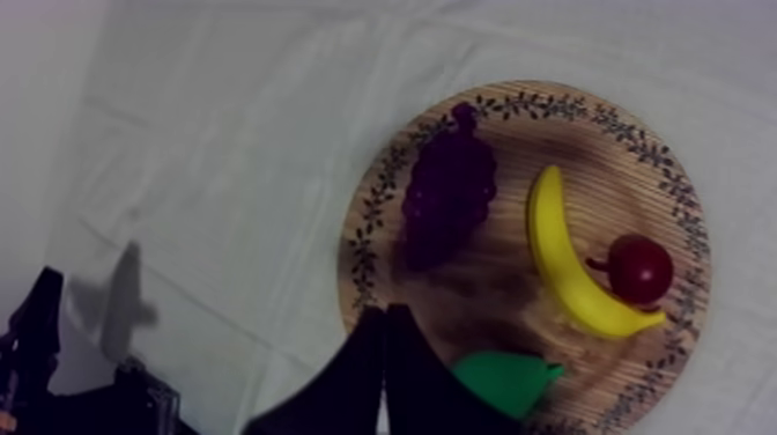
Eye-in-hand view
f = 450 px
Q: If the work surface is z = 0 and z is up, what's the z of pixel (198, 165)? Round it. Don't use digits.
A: Zero centimetres
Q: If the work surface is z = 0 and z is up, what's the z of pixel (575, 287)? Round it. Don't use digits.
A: Four centimetres
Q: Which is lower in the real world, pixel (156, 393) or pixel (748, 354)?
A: Pixel (748, 354)
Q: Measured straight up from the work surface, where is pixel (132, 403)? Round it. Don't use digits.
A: Five centimetres
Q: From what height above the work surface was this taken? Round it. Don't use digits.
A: Thirty-six centimetres
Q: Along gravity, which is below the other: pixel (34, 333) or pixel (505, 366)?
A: Pixel (505, 366)
